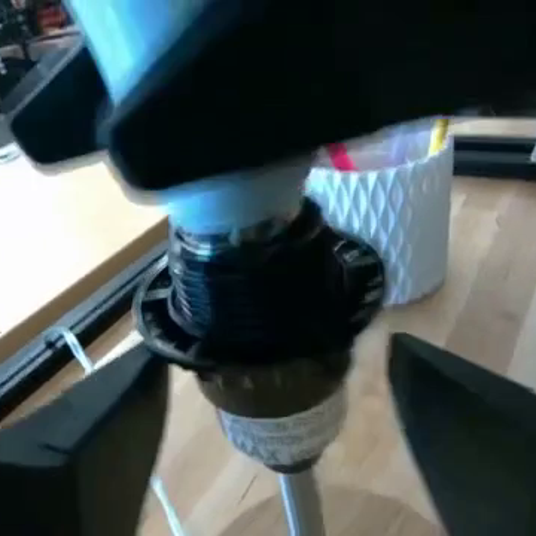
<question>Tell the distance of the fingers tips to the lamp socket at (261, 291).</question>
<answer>25 mm</answer>
